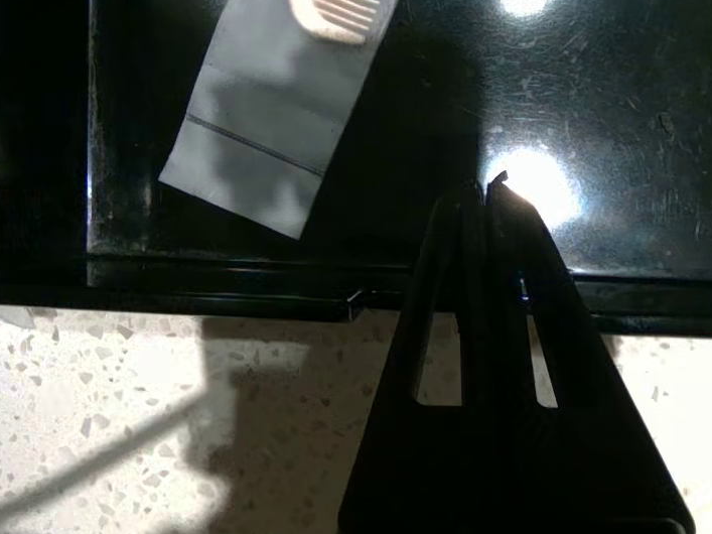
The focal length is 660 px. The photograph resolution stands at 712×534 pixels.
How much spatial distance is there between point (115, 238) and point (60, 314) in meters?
0.03

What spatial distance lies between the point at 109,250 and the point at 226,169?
0.04m

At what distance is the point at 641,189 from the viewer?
16.5 centimetres

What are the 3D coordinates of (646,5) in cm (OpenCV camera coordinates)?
(7.5, -6.8, 15.9)

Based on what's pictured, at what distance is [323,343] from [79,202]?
0.253 ft

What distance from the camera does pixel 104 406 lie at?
7.93 inches

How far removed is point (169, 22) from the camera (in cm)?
17.9

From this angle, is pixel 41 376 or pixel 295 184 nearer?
pixel 295 184

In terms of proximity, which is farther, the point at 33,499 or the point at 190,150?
the point at 33,499

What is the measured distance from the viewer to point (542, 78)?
16.6cm

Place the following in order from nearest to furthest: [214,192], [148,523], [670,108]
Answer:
[670,108] < [214,192] < [148,523]

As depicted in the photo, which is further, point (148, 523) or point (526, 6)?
point (148, 523)

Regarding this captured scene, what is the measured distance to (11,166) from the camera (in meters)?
0.17

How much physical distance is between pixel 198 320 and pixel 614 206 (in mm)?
121

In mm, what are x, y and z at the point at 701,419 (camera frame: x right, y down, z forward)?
(98, 44, 177)

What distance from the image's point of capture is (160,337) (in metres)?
0.20

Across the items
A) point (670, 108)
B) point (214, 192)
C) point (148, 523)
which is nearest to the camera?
point (670, 108)

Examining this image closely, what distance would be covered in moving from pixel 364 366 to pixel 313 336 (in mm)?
17

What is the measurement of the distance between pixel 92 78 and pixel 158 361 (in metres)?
0.08

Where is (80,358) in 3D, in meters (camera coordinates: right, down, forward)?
(-0.080, 0.026, 0.201)

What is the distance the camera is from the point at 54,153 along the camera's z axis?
0.18 meters

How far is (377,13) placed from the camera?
167mm

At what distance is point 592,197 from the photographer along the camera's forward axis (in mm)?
168
